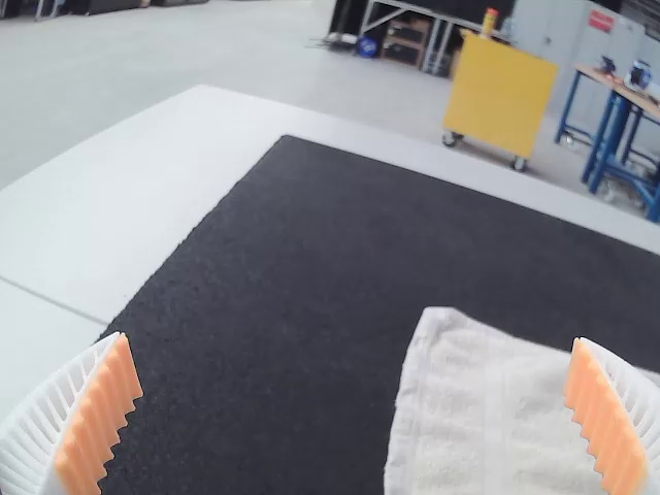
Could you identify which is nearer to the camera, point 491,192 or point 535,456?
point 535,456

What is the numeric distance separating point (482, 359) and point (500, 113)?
340.6cm

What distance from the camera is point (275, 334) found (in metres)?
0.437

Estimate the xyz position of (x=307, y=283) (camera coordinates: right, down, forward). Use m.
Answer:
(-0.043, 0.023, 0.514)

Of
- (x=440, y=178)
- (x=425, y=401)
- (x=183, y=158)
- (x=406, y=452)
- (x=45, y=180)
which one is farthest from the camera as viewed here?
(x=440, y=178)

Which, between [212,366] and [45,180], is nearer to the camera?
[212,366]

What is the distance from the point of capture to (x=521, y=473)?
35.7 centimetres

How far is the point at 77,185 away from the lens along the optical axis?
0.567 metres

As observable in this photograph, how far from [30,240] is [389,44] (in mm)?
6049

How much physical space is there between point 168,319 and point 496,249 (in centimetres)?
42.5

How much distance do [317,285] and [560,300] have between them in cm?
28.6

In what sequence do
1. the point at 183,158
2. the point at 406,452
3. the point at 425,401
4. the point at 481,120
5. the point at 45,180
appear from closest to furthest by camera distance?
1. the point at 406,452
2. the point at 425,401
3. the point at 45,180
4. the point at 183,158
5. the point at 481,120

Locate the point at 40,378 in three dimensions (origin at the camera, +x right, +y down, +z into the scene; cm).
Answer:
(-21.1, 8.1, 31.7)

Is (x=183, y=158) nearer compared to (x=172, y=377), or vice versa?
(x=172, y=377)

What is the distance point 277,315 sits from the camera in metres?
0.461

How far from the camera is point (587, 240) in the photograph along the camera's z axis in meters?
0.817

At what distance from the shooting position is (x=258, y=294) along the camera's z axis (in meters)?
0.479

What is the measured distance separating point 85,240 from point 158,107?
0.459 meters

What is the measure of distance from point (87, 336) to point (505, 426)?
0.320m

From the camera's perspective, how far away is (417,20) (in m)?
5.781

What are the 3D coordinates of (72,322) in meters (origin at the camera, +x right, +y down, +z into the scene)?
(-0.214, 0.049, 0.380)

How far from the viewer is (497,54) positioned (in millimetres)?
3430

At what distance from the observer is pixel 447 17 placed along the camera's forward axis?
5530 mm
